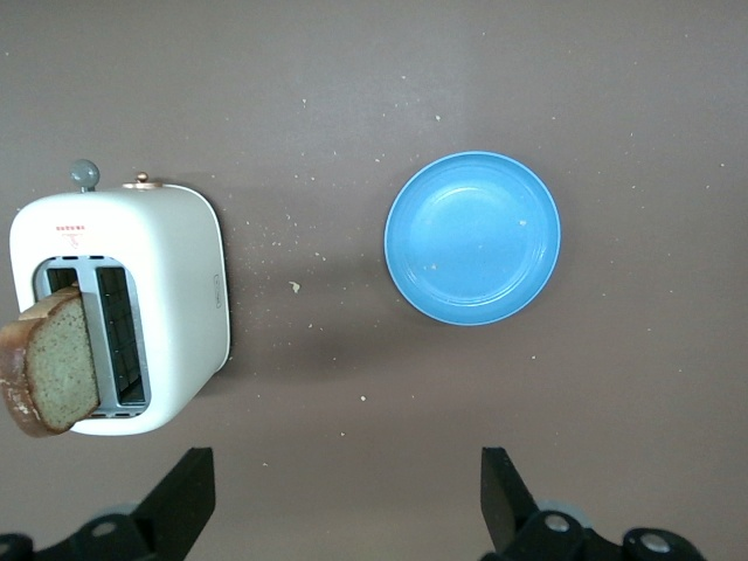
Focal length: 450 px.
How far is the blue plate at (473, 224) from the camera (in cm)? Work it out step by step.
Real size: about 19.7 cm
Edge pixels: (385, 238), (559, 238)
Apparent size = 559 - 385 = 174 px
Depth = focal length * real size / apparent size = 450 * 19.7 / 174 = 50.9 cm
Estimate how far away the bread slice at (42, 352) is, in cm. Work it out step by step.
Real size: about 10.2 cm
Edge pixels: (34, 305), (57, 433)
Apparent size = sqrt((57 - 34)^2 + (433 - 305)^2) = 130 px
Depth = focal length * real size / apparent size = 450 * 10.2 / 130 = 35.3 cm
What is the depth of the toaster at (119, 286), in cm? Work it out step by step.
Real size: about 21.6 cm
Edge pixels: (109, 191), (136, 433)
Apparent size = sqrt((136 - 109)^2 + (433 - 191)^2) = 244 px
Depth = focal length * real size / apparent size = 450 * 21.6 / 244 = 39.8 cm
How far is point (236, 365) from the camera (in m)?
0.571
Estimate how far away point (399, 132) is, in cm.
50.6
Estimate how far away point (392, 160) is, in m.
0.514
